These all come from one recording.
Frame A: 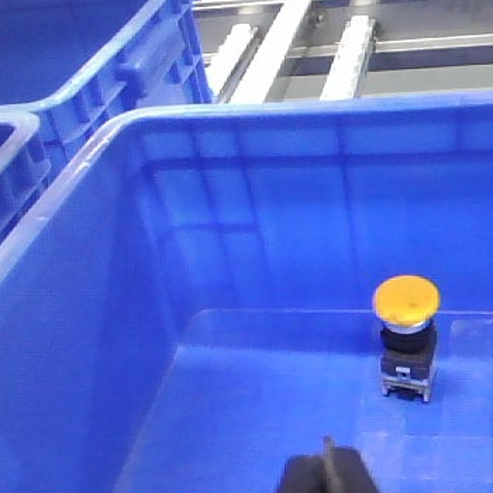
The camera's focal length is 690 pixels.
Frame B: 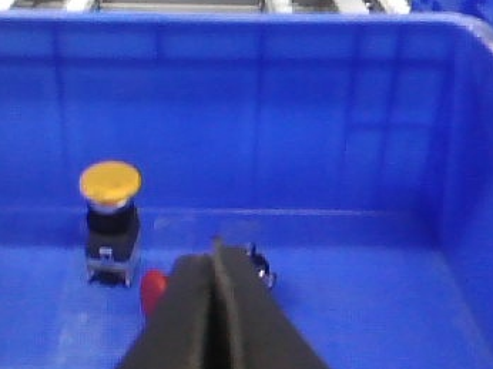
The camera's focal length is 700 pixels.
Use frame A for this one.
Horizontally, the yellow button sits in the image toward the right.
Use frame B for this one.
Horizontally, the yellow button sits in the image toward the left.
